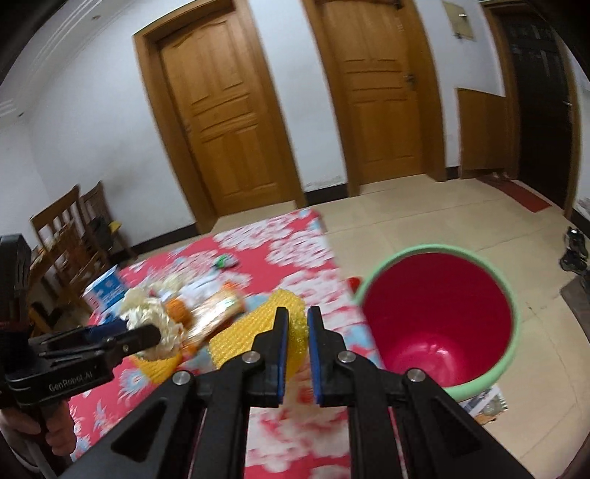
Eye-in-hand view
Which is nearer to the camera, would you say: the red bin at pixel column 437, row 317 or pixel column 368, row 266?
The red bin at pixel column 437, row 317, by the look of it.
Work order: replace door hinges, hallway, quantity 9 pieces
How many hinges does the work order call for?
The work order calls for 9 pieces.
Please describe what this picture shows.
A black gripper reaches toward a cloth-covered table holding crumpled packaging and other small items, with a large round tub beside it and wooden doors along the wall behind.
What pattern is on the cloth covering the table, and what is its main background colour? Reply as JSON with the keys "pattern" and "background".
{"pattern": "floral", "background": "red"}
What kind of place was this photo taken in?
It was taken indoors, in a room with a pale tiled floor and white walls.
Does pixel column 253, row 138 fall at a range of less than 0.8 m from the camera?
No.
Depth estimate for pixel column 224, row 181, please.
The camera is 2.01 m from pixel column 224, row 181.
